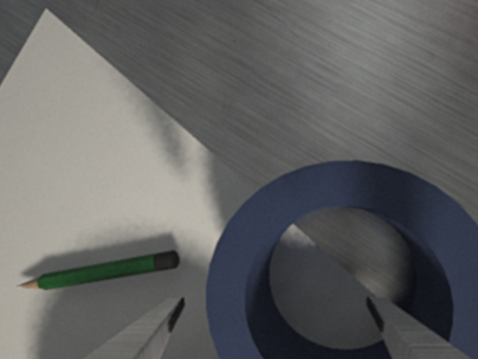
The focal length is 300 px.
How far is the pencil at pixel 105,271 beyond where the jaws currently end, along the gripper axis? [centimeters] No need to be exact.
Approx. 5 cm.
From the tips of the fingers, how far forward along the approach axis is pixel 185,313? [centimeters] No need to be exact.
4 cm from the fingertips.
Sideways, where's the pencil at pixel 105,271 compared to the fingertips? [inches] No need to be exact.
It comes to 4 in left.
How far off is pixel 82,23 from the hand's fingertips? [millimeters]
204 mm from the fingertips.
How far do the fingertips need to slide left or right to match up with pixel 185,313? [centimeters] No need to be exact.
Should be 5 cm left.
